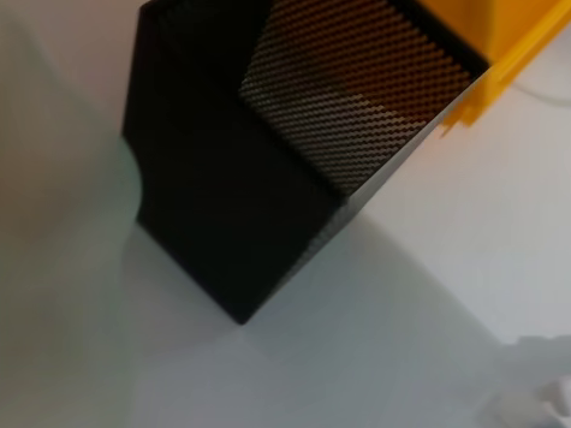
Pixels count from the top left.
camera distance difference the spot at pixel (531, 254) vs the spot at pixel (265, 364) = 5.3 cm.
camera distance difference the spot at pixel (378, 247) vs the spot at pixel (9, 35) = 6.6 cm.
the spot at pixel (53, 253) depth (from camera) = 23.4 cm.
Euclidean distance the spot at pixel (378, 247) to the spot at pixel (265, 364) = 7.0 cm.
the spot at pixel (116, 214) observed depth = 22.2 cm.
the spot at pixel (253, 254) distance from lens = 22.5 cm.
